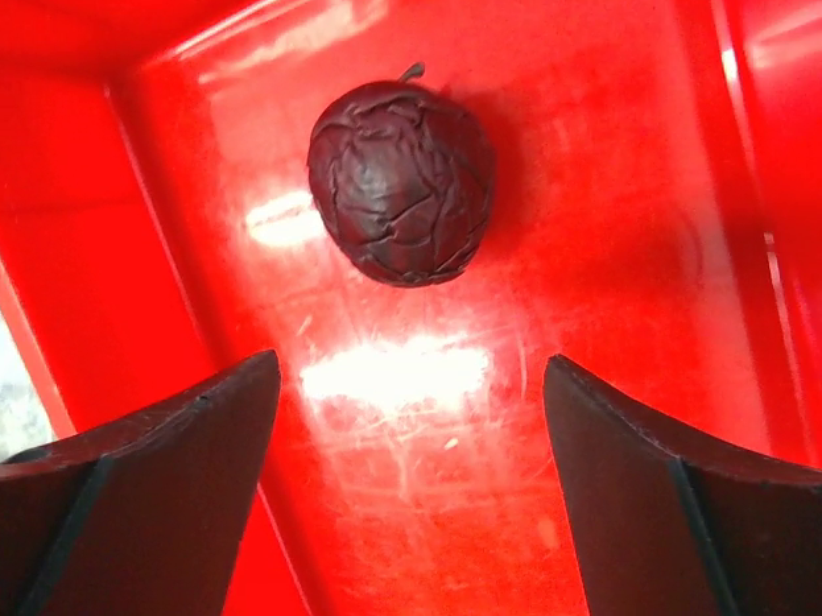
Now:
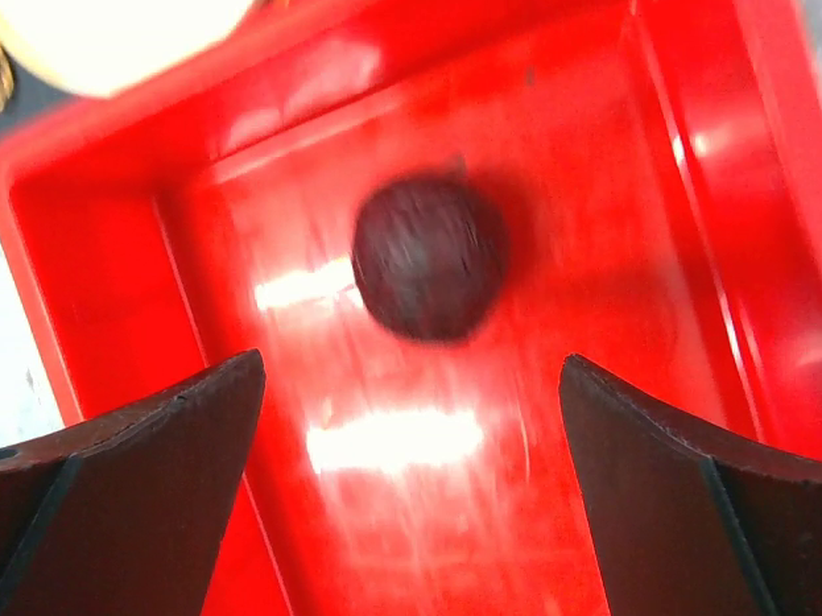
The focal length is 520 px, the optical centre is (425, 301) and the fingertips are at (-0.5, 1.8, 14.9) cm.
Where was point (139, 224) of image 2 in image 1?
[89, 110]
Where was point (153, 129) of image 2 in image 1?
out of view
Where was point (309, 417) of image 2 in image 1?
[290, 338]
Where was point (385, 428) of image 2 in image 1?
[371, 350]
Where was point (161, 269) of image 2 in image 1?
[119, 166]
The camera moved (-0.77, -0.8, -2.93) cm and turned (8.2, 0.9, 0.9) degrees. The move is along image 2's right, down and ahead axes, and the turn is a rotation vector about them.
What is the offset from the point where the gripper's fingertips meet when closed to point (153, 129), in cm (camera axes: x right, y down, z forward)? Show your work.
Same point in image 1: out of view, so can't triangulate
Depth by eye ~ 20.1 cm
Right of the camera = (x - centre x) * depth / focal length = (153 - 425) * 20.1 / 520 = -10.5 cm
Down from the camera = (y - centre y) * depth / focal length = (129 - 301) * 20.1 / 520 = -6.6 cm
From the fingertips = (right, down, depth) - fingertips = (-10.5, -6.6, 20.1) - (-0.5, 1.8, 14.9) = (-10.0, -8.4, 5.2) cm
If I closed now, would that point be between the fingertips? no
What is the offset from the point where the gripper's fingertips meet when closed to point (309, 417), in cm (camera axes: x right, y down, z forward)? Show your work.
Same point in image 1: (290, 338)
Lens distortion: small
With the camera's turn undone = (290, 338) rotated by (-8.2, -0.9, -0.9) degrees = (279, 417)
Shift in x = 279 - 309 = -30 px
Pixels from centre = 279 - 425 = -146 px
Depth = (focal length * move right - pixels from centre * move ahead) / shift = (520 * (-0.77) - (-146) * (-2.93)) / (-30) = (-400.4 - 427.78) / (-30) = -828.18 / (-30) = 27.6 cm
Right of the camera = (x - centre x) * depth / focal length = (309 - 425) * 27.6 / 520 = -6.2 cm
Down from the camera = (y - centre y) * depth / focal length = (417 - 301) * 27.6 / 520 = 6.2 cm
From the fingertips = (right, down, depth) - fingertips = (-6.2, 6.2, 27.6) - (-0.5, 1.8, 14.9) = (-5.7, 4.4, 12.7) cm
If I closed now, would that point be between the fingertips? no
